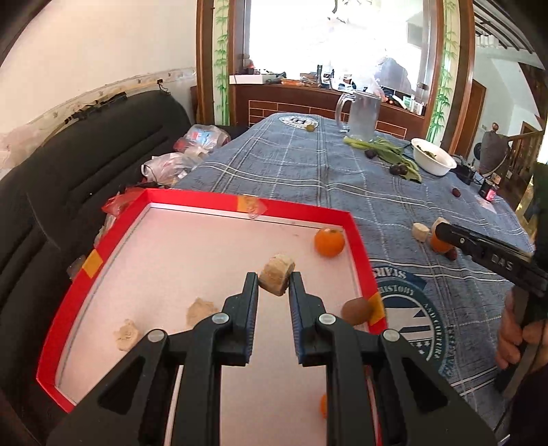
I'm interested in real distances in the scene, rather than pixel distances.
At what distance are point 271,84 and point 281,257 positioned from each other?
1.213m

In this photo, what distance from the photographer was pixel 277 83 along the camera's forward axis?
1.022 metres

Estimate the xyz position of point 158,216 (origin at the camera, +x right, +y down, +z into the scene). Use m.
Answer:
(-0.141, -0.012, 0.234)

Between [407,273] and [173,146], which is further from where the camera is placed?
[173,146]

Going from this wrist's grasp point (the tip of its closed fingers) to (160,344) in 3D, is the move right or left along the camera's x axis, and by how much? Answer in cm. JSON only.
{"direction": "left", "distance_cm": 4.0}

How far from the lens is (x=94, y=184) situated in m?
0.597

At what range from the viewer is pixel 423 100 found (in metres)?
0.850

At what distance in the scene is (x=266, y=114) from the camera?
1.151 metres

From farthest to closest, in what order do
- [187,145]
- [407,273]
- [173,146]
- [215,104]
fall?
[215,104]
[173,146]
[187,145]
[407,273]

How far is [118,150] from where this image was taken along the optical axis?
70.0 cm

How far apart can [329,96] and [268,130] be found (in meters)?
0.734

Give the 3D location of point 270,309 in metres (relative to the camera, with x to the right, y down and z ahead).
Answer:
(-0.001, 0.069, 0.164)

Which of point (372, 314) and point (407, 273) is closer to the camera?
point (372, 314)

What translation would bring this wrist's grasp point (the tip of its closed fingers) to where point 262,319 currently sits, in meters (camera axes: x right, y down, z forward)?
(-0.007, 0.039, 0.026)

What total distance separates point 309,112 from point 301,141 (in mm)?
745

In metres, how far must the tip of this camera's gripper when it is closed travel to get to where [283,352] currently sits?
0.060

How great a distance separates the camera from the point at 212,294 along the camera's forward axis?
0.169m

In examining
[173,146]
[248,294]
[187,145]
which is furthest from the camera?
[173,146]

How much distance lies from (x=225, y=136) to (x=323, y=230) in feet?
2.970

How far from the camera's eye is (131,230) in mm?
208

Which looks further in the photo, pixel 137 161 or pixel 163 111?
pixel 163 111

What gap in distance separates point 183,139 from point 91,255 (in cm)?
92.7

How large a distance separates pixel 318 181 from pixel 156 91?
44.14 inches

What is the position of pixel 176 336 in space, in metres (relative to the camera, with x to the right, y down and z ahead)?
(-0.038, 0.044, 0.069)

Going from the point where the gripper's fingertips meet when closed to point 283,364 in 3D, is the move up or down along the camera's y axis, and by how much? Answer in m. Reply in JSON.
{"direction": "down", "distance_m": 0.065}

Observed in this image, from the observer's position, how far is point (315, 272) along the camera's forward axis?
0.199m

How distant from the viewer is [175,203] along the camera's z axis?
0.247 metres
